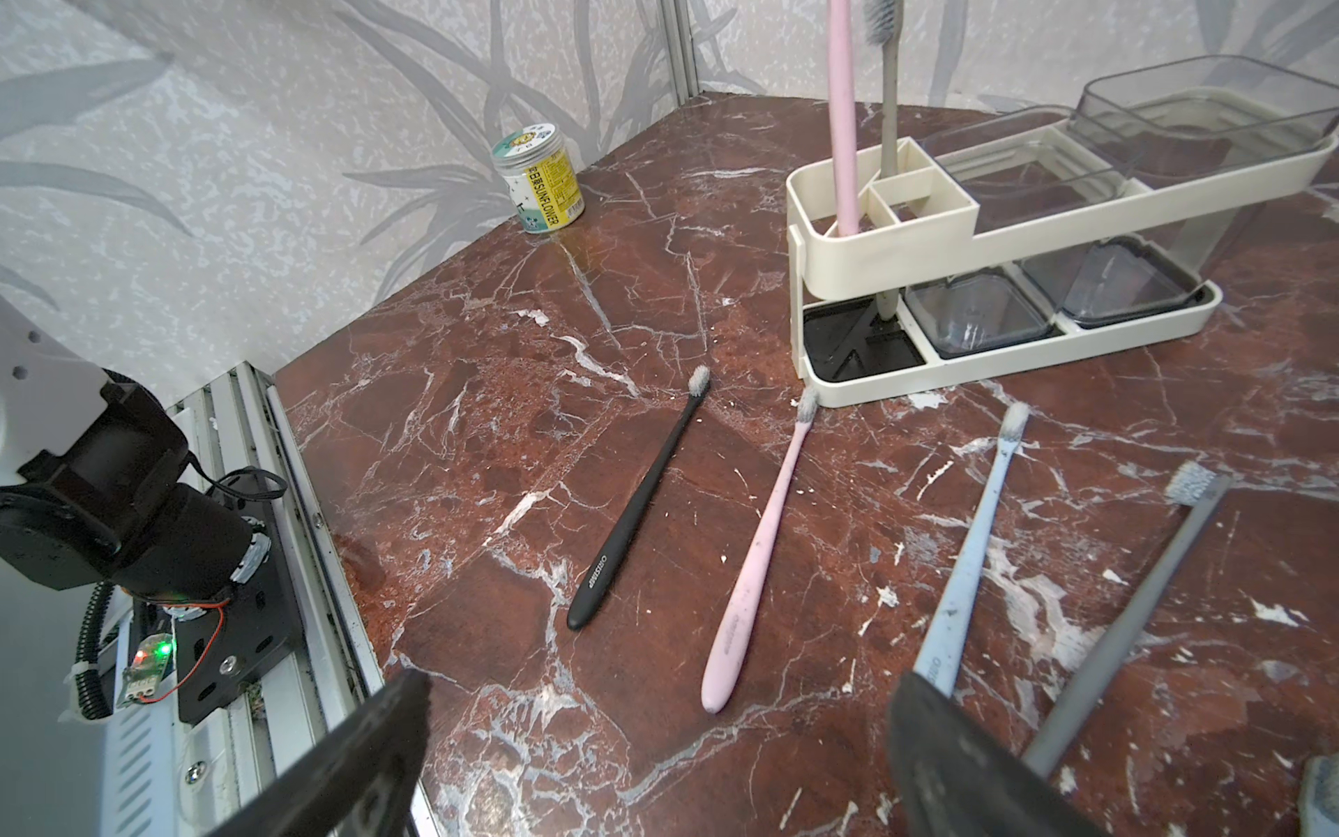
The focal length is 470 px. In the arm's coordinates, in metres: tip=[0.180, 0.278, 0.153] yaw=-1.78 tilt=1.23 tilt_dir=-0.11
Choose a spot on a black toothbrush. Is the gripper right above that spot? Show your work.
Black toothbrush: pixel (597, 579)
Spot straight below the gripper: (745, 795)
Offset right in the image ≈ -0.071 m
Offset up in the image ≈ 0.091 m
Image right, in the arm's axes = (cos(yaw), sin(yaw)) = (cos(-1.78), sin(-1.78)) = (-0.208, -0.978)
Image up, in the arm's axes = (-sin(yaw), cos(yaw)) = (0.978, -0.208)
Move = offset right × image right + offset up × image up = -0.071 × (-0.208, -0.978) + 0.091 × (0.978, -0.208) = (0.104, 0.051) m
New position = tip + move = (0.180, 0.278) + (0.104, 0.051) = (0.284, 0.329) m
Length of the move = √(0.104² + 0.051²) = 0.116 m
Lined up (within 0.02 m)? 0.116 ≥ 0.02, so no
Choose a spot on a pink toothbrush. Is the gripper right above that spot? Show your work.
Pink toothbrush: pixel (736, 623)
Spot straight below the gripper: (745, 795)
Offset right in the image ≈ 0.005 m
Offset up in the image ≈ 0.063 m
Image right, in the arm's axes = (cos(yaw), sin(yaw)) = (cos(-1.78), sin(-1.78)) = (-0.208, -0.978)
Image up, in the arm's axes = (-sin(yaw), cos(yaw)) = (0.978, -0.208)
Move = offset right × image right + offset up × image up = 0.005 × (-0.208, -0.978) + 0.063 × (0.978, -0.208) = (0.061, -0.018) m
New position = tip + move = (0.180, 0.278) + (0.061, -0.018) = (0.241, 0.260) m
Length of the move = √(0.061² + (-0.018)²) = 0.064 m
Lined up (within 0.02 m)? 0.064 ≥ 0.02, so no
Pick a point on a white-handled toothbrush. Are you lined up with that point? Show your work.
White-handled toothbrush: pixel (946, 637)
Spot straight below the gripper: (745, 795)
Offset right in the image ≈ 0.096 m
Offset up in the image ≈ 0.050 m
Image right, in the arm's axes = (cos(yaw), sin(yaw)) = (cos(-1.78), sin(-1.78)) = (-0.208, -0.978)
Image up, in the arm's axes = (-sin(yaw), cos(yaw)) = (0.978, -0.208)
Move = offset right × image right + offset up × image up = 0.096 × (-0.208, -0.978) + 0.050 × (0.978, -0.208) = (0.029, -0.104) m
New position = tip + move = (0.180, 0.278) + (0.029, -0.104) = (0.209, 0.174) m
Length of the move = √(0.029² + (-0.104)²) = 0.108 m
Lined up (within 0.02 m)? 0.108 ≥ 0.02, so no
